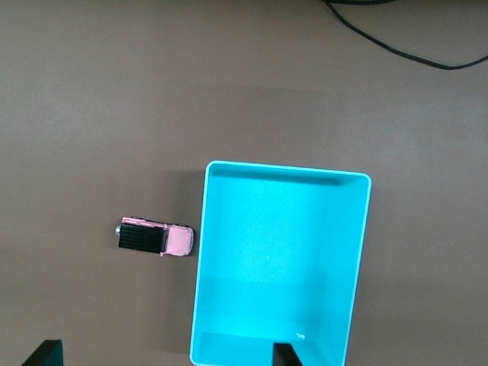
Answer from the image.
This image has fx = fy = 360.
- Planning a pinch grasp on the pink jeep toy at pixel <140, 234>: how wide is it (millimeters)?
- 51 mm
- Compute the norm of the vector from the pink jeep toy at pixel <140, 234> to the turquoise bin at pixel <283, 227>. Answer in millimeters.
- 248 mm
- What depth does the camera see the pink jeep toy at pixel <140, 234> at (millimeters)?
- 596 mm
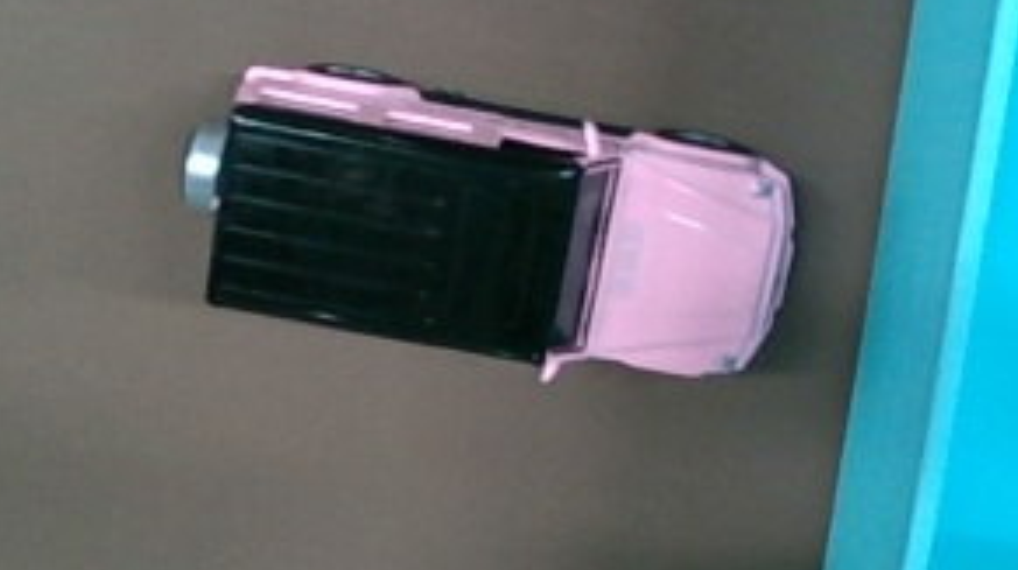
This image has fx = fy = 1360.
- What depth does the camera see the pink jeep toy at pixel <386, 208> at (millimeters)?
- 274 mm
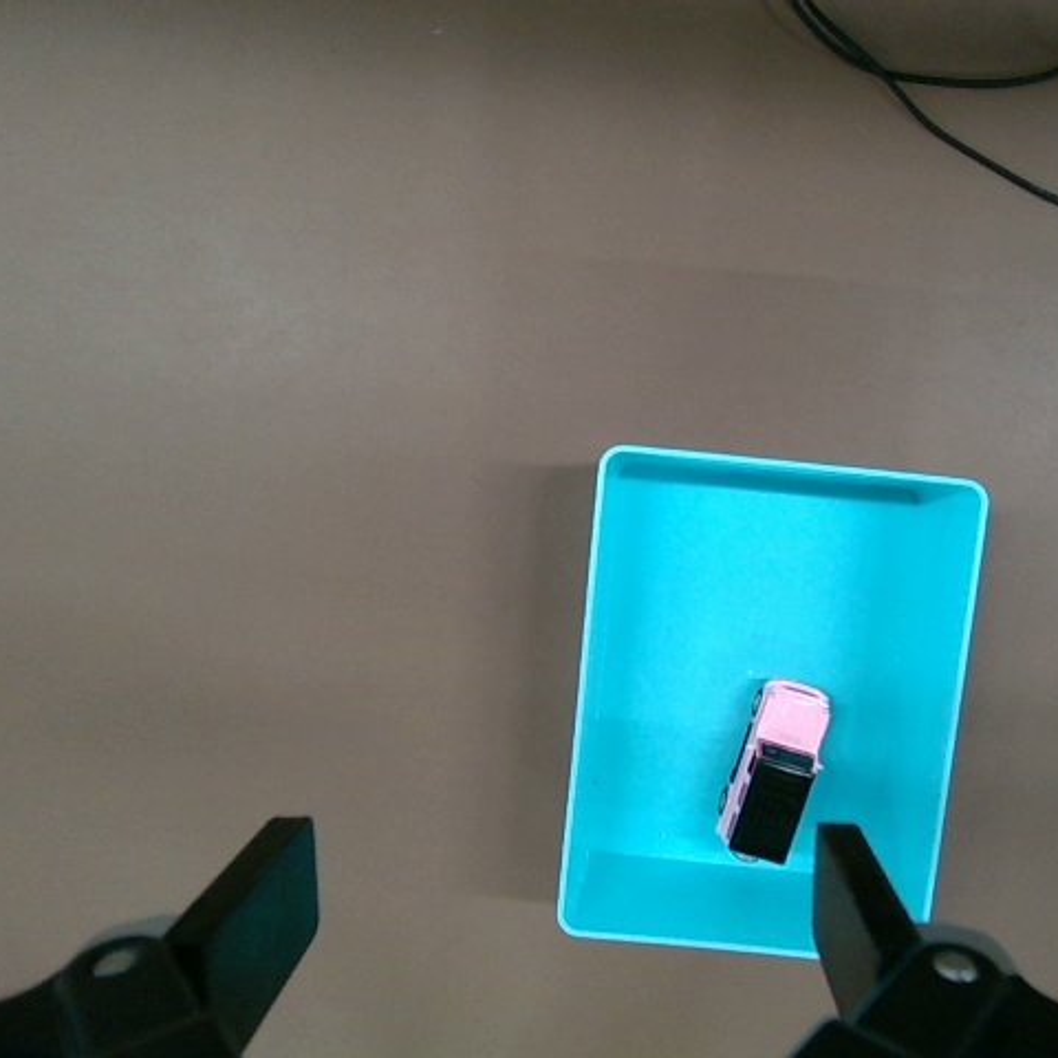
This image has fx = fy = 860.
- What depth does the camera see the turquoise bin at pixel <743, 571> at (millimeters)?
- 628 mm
